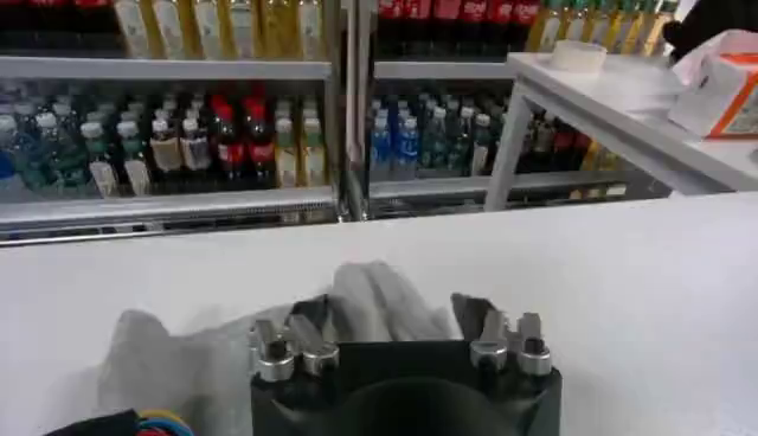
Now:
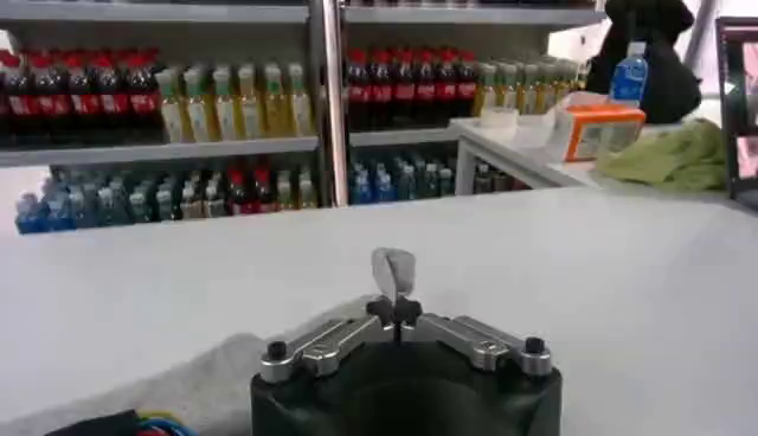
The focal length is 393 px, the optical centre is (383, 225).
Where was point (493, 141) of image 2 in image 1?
[581, 93]
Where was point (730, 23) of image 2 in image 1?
out of view
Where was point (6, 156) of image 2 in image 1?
out of view
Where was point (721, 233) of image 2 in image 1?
out of view
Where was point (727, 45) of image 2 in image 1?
out of view
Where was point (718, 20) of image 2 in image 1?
out of view
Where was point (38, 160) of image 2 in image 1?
out of view
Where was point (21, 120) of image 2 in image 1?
out of view
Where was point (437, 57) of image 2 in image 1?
out of view
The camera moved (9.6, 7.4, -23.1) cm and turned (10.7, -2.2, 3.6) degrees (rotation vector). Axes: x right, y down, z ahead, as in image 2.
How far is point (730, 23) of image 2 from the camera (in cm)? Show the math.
In image 1: out of view, so can't triangulate
Depth ≈ 54.0 cm
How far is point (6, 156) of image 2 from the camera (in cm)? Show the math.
In image 1: out of view, so can't triangulate
Depth ≈ 103.7 cm
